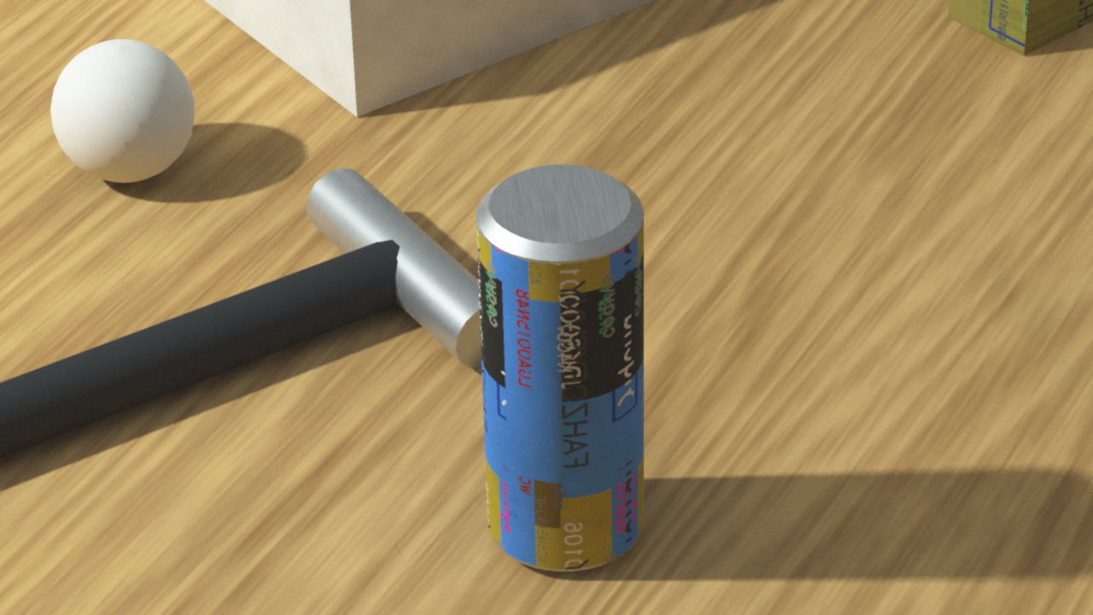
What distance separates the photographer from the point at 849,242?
3.855 feet

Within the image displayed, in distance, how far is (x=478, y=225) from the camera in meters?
0.957

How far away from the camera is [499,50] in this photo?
1285 mm

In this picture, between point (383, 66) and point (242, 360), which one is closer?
point (242, 360)

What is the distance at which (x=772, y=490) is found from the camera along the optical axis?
1.053 m

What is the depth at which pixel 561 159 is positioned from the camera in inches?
48.29

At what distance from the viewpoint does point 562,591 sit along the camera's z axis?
101.2 cm

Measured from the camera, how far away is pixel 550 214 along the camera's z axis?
95.4 cm

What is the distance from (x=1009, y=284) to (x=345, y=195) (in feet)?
0.836

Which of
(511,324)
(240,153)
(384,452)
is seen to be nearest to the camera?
(511,324)

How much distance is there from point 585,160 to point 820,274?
0.398ft

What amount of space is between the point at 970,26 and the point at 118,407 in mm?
430

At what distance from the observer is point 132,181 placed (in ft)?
3.964

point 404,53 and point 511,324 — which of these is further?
point 404,53

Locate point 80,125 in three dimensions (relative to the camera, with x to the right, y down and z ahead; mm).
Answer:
(-182, -71, 1184)

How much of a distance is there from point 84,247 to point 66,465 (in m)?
0.136

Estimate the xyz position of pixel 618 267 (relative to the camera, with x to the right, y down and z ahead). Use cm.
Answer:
(2.3, -1.2, 95.0)
